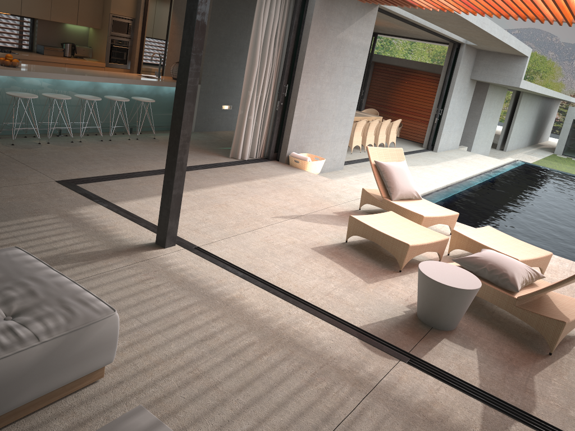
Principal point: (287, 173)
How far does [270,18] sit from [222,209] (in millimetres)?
3461

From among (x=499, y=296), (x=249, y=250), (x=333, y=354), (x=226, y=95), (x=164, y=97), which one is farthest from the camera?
(x=226, y=95)

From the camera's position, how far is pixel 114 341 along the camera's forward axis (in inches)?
97.0

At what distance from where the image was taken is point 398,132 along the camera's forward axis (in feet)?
62.1

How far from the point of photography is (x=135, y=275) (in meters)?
3.64

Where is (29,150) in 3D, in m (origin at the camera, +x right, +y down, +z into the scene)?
(-3.24, -0.29, 6.22)

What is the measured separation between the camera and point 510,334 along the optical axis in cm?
388

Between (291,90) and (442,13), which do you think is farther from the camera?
(442,13)

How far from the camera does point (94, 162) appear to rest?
20.5 feet

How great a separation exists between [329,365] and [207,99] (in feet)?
23.6

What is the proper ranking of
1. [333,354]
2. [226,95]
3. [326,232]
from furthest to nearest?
[226,95]
[326,232]
[333,354]

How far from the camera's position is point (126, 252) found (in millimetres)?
3978

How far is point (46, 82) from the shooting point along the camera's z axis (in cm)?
699

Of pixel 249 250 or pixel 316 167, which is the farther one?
pixel 316 167

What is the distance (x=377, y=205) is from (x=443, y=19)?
5.40 m

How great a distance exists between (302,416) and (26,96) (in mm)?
5679

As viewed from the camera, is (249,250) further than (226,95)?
No

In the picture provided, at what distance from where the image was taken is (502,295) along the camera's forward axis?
155 inches

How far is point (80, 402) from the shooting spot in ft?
7.74

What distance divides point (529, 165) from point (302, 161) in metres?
11.1

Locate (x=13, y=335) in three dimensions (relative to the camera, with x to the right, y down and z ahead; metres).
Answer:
(-1.17, 0.69, 2.11)

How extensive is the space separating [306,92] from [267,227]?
363 centimetres

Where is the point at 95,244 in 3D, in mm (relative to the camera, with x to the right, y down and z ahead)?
(-1558, 572, 4019)
